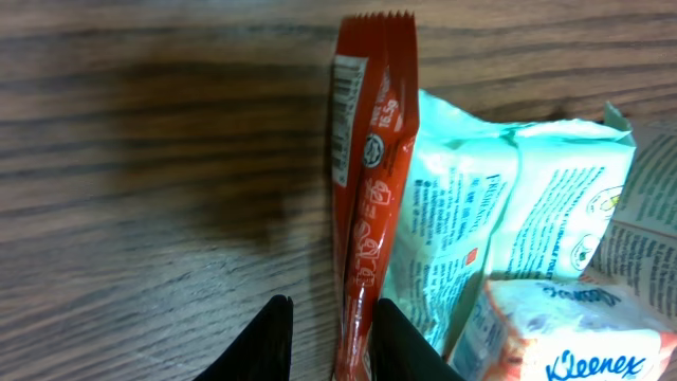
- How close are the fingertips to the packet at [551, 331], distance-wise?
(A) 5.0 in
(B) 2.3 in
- B
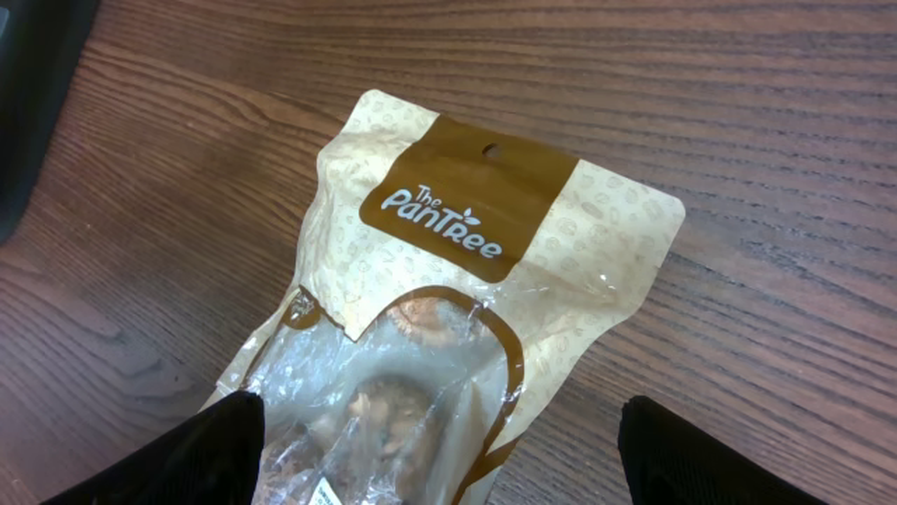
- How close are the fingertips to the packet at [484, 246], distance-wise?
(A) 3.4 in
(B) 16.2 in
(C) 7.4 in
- A
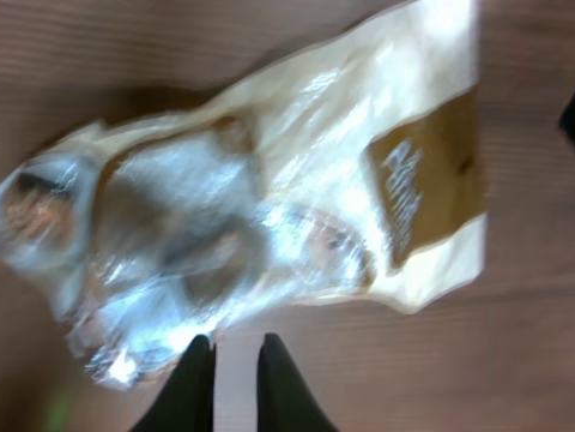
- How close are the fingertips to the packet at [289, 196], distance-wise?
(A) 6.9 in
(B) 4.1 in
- B
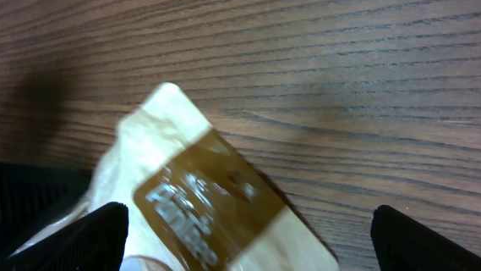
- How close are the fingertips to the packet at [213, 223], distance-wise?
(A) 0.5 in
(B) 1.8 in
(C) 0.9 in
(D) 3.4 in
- D
